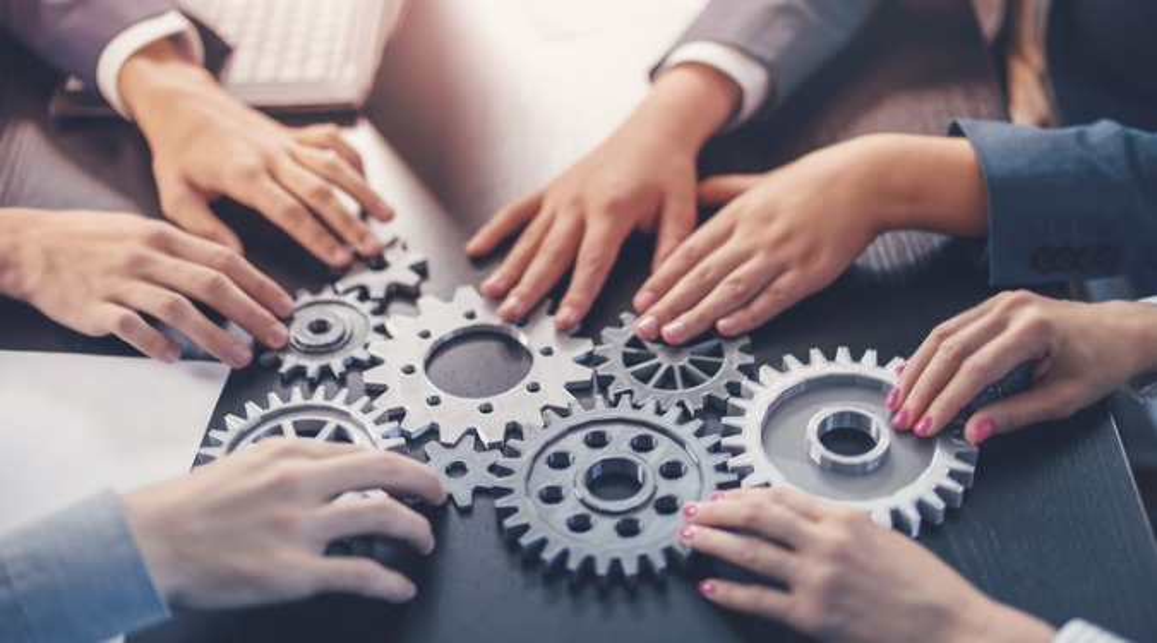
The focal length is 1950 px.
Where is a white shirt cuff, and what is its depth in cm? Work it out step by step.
Pixel: (141, 42)
Edge pixels: (96, 83), (191, 23)
Size in the image = √((191 - 96)² + (83 - 23)²) = 112 px
Real size ≈ 7.3 cm
Distance from the camera = focal length × real size / size in the image = 1950 × 7.3 / 112 = 127.1 cm
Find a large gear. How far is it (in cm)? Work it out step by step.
Pixel: (847, 474)
Edge pixels: (732, 398), (964, 491)
Size in the image = √((964 - 732)² + (491 - 398)²) = 250 px
Real size ≈ 12.6 cm
Distance from the camera = focal length × real size / size in the image = 1950 × 12.6 / 250 = 98.3 cm
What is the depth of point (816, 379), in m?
1.020
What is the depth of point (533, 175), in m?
1.193
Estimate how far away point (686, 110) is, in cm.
118.8
